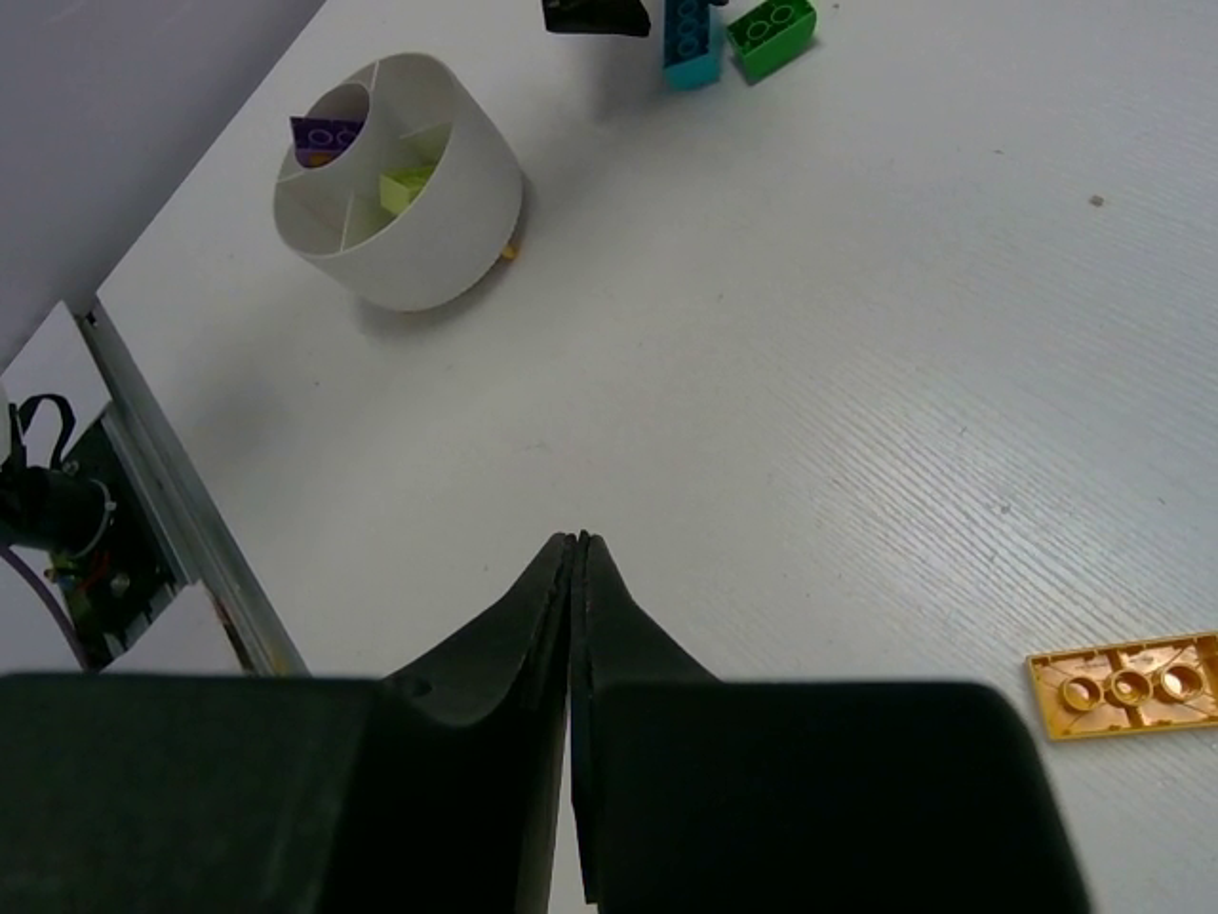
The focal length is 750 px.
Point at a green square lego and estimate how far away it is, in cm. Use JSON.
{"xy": [771, 33], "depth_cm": 44.8}
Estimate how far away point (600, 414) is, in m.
0.438
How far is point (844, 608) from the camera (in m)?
0.346
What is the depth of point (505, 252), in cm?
50.2
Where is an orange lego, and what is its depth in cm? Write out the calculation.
Location: (1139, 686)
Opposite edges: (1122, 643), (1131, 734)
Apparent size = √((1131 - 1122)² + (734 - 643)²) = 91 px
Physical size ≈ 3.5 cm
Depth = focal length · physical size / apparent size = 750 · 3.5 / 91 = 28.8 cm
